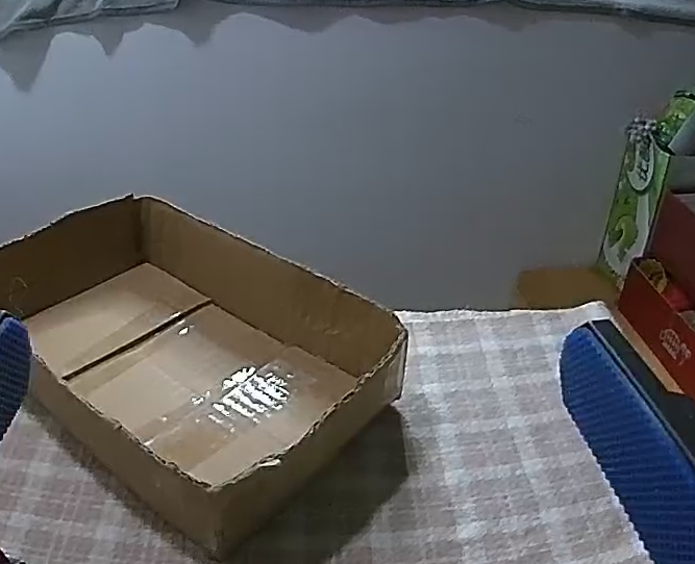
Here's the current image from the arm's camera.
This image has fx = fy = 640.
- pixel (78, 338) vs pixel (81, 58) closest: Pixel (78, 338)
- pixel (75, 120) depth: 0.791m
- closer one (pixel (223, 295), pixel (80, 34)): Pixel (223, 295)
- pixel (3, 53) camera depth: 0.728m
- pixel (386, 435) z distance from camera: 0.389m
